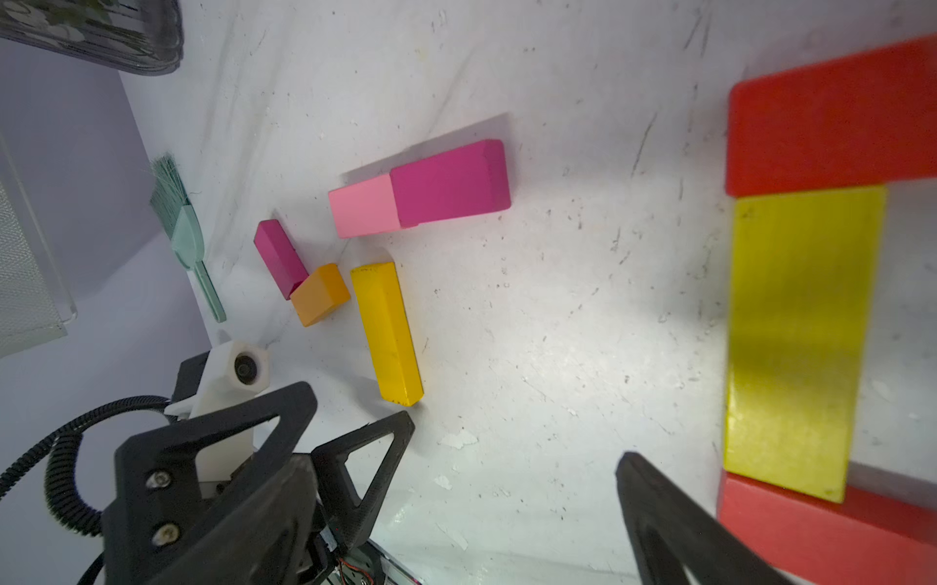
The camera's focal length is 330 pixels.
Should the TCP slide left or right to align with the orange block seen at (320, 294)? left
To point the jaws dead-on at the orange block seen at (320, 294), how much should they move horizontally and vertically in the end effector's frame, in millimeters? left by 109 mm, down by 28 mm
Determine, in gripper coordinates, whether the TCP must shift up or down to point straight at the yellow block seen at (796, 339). up
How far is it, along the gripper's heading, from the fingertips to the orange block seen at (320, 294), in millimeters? 156 mm
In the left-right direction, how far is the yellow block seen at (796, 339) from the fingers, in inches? right by 3.8 in
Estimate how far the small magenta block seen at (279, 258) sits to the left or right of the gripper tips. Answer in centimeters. left by 15.2 cm
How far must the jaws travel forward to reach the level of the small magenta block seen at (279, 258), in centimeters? 18.7 cm
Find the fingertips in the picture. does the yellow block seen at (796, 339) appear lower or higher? higher
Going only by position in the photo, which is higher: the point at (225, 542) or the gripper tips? the gripper tips
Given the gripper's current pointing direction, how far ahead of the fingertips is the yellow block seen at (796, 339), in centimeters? 1.8 cm
